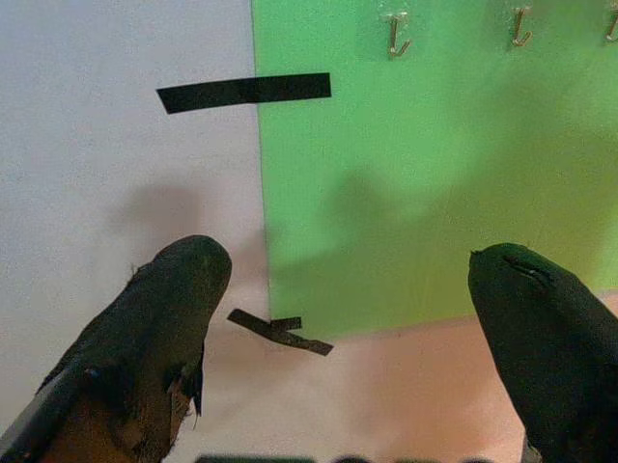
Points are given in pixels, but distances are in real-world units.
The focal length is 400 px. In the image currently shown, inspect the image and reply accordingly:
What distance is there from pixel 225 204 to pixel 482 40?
228 millimetres

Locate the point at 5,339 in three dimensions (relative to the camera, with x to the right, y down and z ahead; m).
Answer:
(-0.255, 0.090, 0.325)

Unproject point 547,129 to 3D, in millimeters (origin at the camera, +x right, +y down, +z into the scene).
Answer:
(205, -89, 342)

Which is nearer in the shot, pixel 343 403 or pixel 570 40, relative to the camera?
pixel 570 40

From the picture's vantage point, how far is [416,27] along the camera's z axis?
271 mm

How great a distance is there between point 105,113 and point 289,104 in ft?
0.399

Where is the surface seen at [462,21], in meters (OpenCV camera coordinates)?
(0.106, -0.148, 0.276)

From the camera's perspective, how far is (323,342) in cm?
41.8

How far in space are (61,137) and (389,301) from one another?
12.51 inches

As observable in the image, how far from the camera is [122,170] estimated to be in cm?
27.7

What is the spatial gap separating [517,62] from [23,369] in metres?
0.485

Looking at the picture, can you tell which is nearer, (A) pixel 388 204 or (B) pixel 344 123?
(B) pixel 344 123

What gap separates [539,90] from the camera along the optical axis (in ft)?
1.047

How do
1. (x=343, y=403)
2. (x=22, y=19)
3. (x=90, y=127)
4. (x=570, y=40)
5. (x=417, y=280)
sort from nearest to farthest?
(x=22, y=19) < (x=90, y=127) < (x=570, y=40) < (x=417, y=280) < (x=343, y=403)

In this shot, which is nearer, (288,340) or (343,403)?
(288,340)

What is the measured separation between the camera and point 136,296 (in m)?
0.072

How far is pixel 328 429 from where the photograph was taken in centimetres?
50.8

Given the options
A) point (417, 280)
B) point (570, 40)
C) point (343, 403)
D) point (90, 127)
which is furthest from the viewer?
point (343, 403)

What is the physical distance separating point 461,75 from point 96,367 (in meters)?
0.312

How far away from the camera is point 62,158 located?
0.863ft

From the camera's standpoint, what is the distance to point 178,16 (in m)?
0.237

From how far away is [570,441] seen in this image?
6.3 cm

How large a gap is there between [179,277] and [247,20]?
8.68 inches
